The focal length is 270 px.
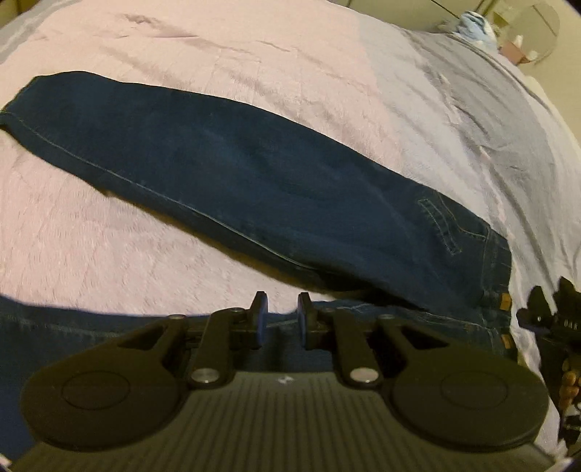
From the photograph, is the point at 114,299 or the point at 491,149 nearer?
the point at 114,299

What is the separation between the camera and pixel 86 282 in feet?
0.64

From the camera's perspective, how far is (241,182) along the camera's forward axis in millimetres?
279

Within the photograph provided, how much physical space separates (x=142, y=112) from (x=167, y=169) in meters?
0.11

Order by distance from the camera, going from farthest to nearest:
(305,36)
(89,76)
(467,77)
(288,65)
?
(467,77), (305,36), (288,65), (89,76)

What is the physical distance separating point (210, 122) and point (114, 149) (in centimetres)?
12.2

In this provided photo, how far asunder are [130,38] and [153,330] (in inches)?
21.44

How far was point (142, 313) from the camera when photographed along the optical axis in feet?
0.66

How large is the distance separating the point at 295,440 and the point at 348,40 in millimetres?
750

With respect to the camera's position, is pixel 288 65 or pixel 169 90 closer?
pixel 169 90

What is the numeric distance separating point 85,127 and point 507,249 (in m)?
0.70

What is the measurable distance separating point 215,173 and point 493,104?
0.78 meters

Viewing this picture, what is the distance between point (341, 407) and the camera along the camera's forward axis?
4.9cm

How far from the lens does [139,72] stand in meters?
0.33

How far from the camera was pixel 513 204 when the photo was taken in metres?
0.45

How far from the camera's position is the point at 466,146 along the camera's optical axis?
1.584 feet

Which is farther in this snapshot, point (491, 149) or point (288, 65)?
point (491, 149)

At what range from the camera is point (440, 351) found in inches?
2.48

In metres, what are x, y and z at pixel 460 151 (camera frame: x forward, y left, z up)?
(0.462, -0.369, 0.165)

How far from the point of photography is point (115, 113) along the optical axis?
10.88 inches

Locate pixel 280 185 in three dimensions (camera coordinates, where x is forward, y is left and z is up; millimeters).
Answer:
(291, 4, 49)

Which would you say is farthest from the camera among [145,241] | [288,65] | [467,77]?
[467,77]

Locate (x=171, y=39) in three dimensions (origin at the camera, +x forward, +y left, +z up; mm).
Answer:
(375, 209, 352)
